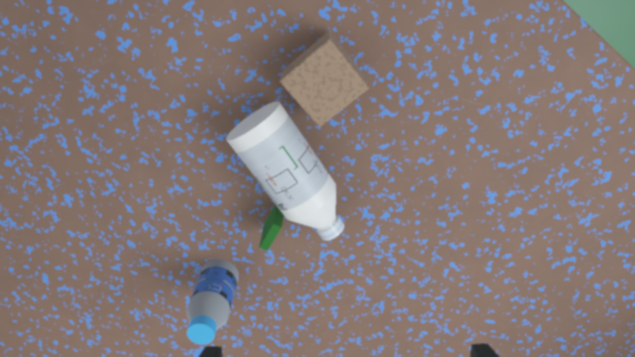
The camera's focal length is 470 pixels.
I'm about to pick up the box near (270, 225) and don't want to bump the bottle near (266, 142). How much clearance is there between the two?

0.7 centimetres

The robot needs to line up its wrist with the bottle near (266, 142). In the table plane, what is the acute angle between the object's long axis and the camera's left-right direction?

58°

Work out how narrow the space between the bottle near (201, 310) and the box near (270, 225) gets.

7.4 centimetres

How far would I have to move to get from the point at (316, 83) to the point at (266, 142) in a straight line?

7.3 centimetres

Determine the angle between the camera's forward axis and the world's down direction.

26°

